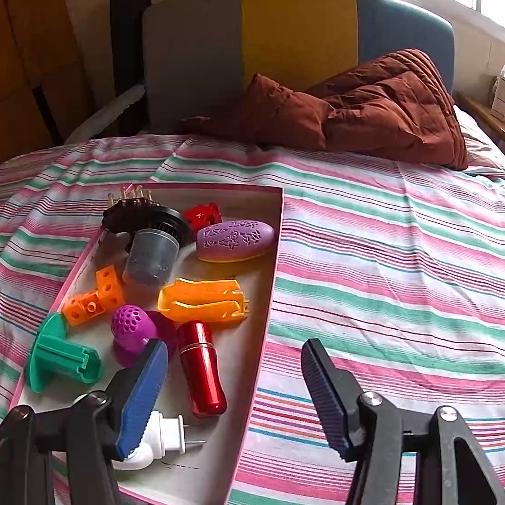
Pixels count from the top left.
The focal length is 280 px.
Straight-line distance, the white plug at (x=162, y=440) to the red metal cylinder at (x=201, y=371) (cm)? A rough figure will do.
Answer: 6 cm
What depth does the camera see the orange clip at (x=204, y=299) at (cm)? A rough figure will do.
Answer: 22 cm
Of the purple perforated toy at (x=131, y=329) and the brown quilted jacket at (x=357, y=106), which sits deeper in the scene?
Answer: the brown quilted jacket
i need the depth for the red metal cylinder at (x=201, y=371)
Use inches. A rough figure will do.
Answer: 7 in
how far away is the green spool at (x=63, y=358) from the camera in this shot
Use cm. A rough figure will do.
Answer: 18 cm
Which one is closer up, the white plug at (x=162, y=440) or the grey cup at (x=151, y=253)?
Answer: the white plug
